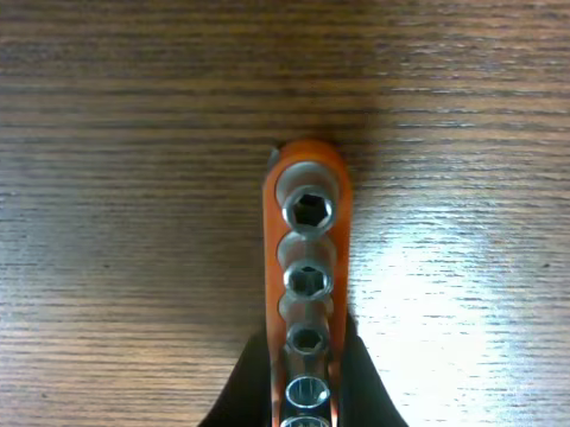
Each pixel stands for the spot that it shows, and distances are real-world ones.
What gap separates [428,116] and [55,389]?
4.60 inches

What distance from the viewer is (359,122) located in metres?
0.076

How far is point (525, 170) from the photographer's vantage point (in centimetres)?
7.8

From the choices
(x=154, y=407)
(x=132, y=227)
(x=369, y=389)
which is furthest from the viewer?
(x=154, y=407)

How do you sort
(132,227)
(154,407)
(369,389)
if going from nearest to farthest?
1. (369,389)
2. (132,227)
3. (154,407)

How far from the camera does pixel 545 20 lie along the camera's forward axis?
0.222 ft

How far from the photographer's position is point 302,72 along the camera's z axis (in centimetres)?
7.3

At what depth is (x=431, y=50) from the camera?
7.0cm

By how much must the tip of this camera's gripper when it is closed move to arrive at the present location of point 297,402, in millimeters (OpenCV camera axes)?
(-1, 3, -19)

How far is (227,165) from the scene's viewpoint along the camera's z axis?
8.0 cm

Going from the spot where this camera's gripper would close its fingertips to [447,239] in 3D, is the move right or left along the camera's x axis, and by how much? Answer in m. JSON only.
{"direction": "right", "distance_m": 0.032}

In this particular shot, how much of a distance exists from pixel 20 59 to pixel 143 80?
0.075ft

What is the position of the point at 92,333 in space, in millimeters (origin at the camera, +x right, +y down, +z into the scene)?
(-48, 30, 98)

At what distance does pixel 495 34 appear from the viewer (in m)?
0.069

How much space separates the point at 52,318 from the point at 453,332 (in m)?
0.099

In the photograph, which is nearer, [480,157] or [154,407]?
[480,157]

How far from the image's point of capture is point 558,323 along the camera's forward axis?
0.303ft

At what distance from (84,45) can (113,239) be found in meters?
0.040

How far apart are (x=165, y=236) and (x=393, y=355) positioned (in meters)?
0.064

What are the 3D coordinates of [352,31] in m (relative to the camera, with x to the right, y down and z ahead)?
(0.012, -0.033, 0.069)

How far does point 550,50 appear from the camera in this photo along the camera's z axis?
69 millimetres

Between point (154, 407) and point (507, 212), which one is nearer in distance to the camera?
point (507, 212)

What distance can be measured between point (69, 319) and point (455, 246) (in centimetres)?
9.4

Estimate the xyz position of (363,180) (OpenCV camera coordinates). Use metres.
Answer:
(0.017, -0.007, 0.080)

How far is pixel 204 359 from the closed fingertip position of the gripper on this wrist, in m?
0.025

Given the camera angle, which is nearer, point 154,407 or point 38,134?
point 38,134

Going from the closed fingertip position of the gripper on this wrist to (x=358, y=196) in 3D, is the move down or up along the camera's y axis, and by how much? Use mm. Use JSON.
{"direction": "up", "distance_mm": 38}
